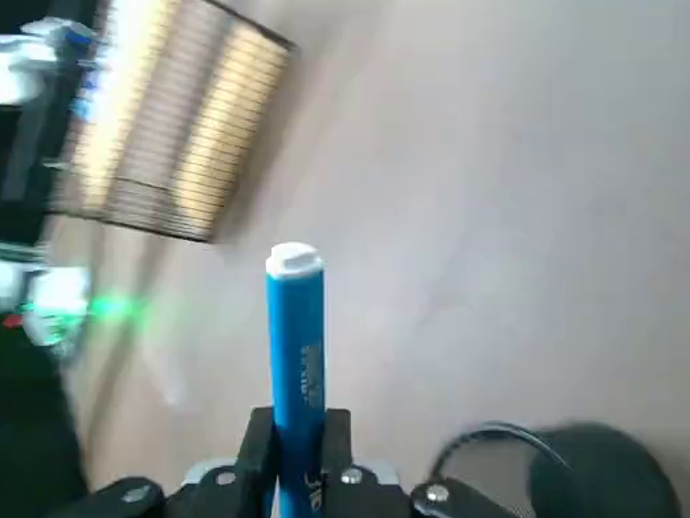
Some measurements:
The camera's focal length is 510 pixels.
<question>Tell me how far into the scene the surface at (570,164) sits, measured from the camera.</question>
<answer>34.6 centimeters.</answer>
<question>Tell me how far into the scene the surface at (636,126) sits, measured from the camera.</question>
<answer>31.7 centimeters.</answer>
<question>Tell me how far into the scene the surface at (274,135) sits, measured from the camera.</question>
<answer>68.2 centimeters.</answer>
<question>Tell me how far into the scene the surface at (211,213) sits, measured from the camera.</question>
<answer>74.6 centimeters.</answer>
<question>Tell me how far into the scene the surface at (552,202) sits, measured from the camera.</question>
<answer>35.0 centimeters.</answer>
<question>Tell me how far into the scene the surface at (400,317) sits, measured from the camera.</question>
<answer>43.8 centimeters.</answer>
